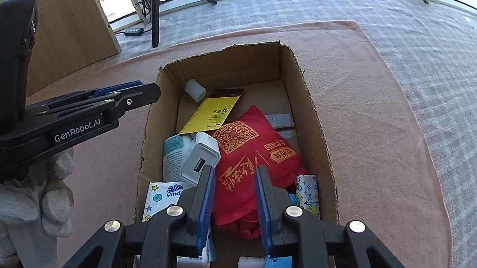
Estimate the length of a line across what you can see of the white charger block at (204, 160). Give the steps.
Actual span ≈ 2.2 cm
Edges: (189, 154), (215, 165)
Span in the image = √((215 - 189)² + (165 - 154)²) = 28 px
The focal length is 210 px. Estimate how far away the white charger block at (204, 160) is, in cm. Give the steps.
Depth = focal length · actual span / span in the image = 210 · 2.2 / 28 = 16.5 cm
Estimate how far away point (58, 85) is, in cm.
45.8
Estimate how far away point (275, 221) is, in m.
0.07
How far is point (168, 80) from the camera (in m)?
0.27
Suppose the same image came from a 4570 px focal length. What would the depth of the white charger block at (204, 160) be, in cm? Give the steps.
Depth = focal length · actual span / span in the image = 4570 · 2.2 / 28 = 359.1 cm
